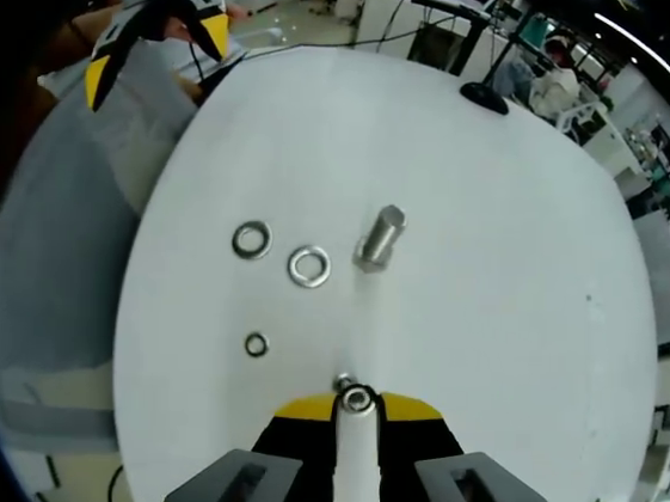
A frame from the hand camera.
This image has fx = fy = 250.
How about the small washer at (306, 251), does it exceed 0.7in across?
Yes.
